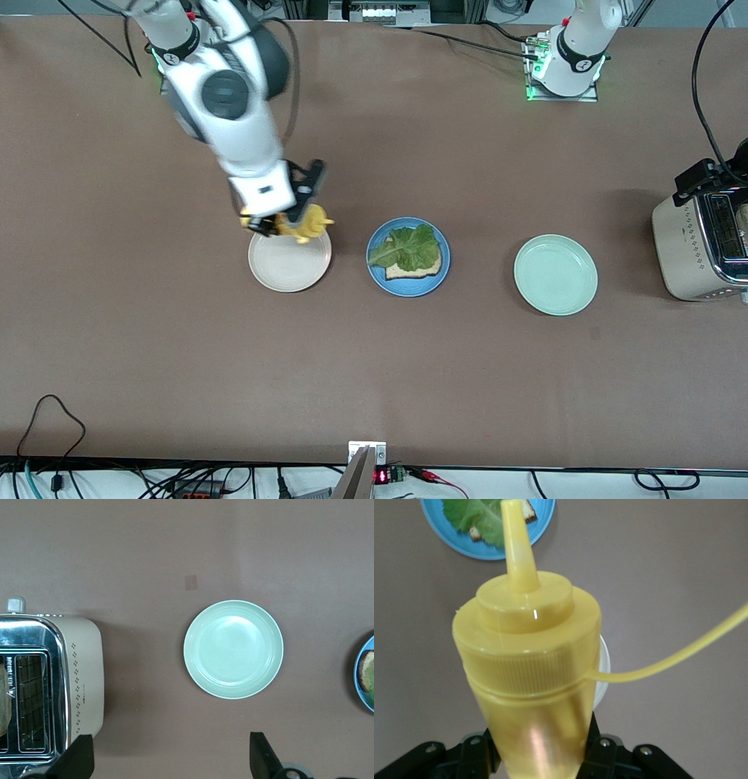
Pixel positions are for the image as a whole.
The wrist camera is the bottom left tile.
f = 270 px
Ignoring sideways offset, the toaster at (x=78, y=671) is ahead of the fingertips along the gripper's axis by 24.3 centimeters.
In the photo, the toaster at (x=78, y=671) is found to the left of the gripper.
